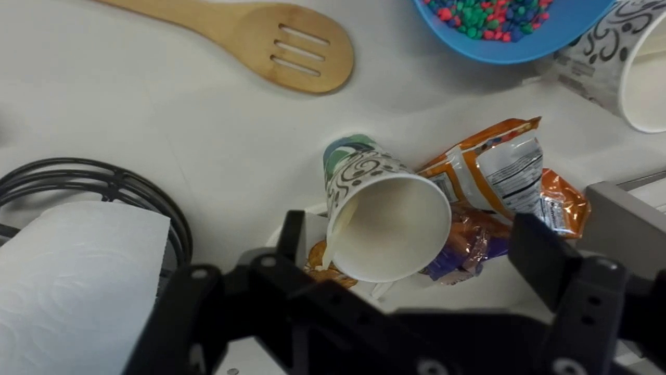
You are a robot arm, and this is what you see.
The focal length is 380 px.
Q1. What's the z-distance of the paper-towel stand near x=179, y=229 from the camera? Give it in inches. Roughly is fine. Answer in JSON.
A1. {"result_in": 13}

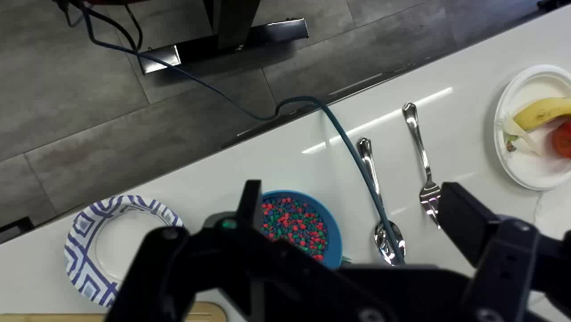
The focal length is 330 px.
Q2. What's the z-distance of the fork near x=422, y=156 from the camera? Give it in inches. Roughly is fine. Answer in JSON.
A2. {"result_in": 22}

